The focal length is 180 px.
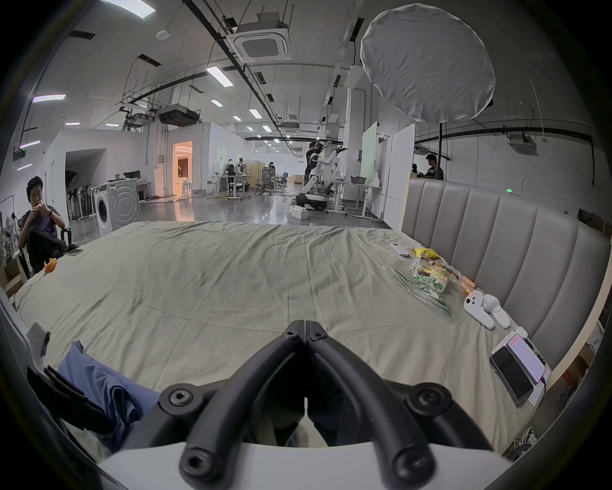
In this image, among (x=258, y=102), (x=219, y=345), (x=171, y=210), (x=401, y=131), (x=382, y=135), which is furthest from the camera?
(x=258, y=102)

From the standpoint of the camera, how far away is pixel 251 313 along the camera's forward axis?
0.355m

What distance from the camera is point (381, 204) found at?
138.50 inches

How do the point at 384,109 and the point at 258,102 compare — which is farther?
the point at 258,102

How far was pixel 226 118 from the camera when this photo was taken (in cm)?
603.8

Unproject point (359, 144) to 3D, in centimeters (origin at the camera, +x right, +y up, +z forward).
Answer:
(174.4, 331.7, 519.7)

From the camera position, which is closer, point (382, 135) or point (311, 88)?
point (382, 135)

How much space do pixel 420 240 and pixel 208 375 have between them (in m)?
1.014

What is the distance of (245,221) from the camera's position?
3081 mm

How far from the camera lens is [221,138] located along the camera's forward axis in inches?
241.17

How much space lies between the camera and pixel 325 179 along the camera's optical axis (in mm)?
4682

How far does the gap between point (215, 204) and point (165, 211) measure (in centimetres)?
143.3

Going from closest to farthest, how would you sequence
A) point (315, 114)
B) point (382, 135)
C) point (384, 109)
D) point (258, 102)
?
point (382, 135) < point (384, 109) < point (258, 102) < point (315, 114)

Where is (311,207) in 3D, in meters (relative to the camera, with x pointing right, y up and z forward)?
(0.120, 0.855, 4.064)

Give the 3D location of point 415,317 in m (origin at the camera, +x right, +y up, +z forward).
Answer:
(0.262, -0.173, 0.361)

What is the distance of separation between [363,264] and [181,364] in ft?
1.914

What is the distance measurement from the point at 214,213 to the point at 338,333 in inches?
157.25

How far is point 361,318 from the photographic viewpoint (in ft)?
1.197

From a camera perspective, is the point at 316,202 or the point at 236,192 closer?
the point at 316,202

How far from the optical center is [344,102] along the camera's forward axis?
5.412 m

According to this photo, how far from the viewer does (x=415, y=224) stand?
88.9cm

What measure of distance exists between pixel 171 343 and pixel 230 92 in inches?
318.91

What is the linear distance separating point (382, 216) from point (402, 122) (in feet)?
16.382
